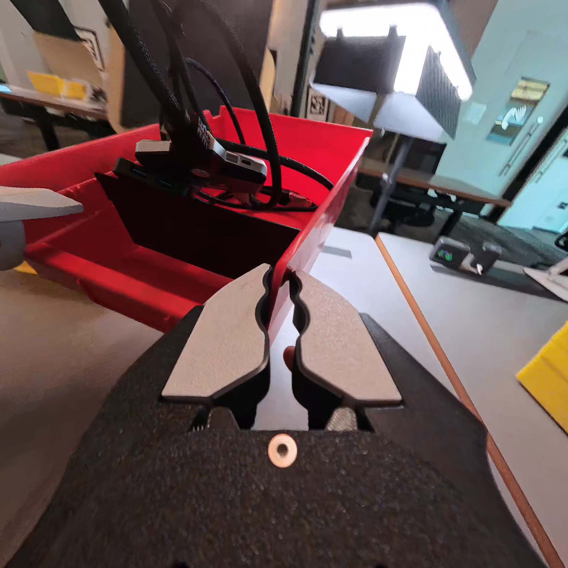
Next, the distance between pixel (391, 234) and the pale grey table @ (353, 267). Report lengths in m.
roughly 2.016 meters
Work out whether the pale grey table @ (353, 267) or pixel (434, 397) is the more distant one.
the pale grey table @ (353, 267)
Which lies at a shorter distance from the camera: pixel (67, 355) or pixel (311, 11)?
pixel (67, 355)
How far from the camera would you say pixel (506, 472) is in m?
roughly 0.249 meters
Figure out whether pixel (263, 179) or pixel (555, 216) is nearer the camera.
pixel (263, 179)
